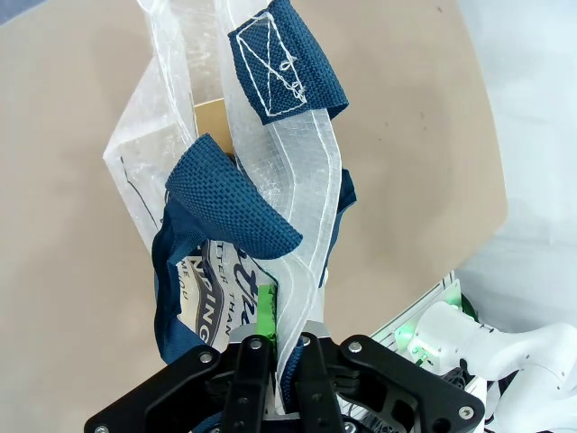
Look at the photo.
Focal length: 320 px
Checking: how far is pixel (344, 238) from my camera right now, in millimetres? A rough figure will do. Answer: ~440 millimeters
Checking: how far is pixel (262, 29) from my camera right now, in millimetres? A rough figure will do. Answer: ~107 millimeters
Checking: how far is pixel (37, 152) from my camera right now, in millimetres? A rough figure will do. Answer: ~261 millimeters
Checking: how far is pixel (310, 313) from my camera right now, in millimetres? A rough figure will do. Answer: ~121 millimeters
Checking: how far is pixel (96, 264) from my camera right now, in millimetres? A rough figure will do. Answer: ~310 millimeters
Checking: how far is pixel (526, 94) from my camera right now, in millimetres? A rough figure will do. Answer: ~540 millimeters
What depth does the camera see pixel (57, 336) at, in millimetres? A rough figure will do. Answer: ~296 millimeters
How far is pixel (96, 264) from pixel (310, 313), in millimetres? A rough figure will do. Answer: ~292 millimeters
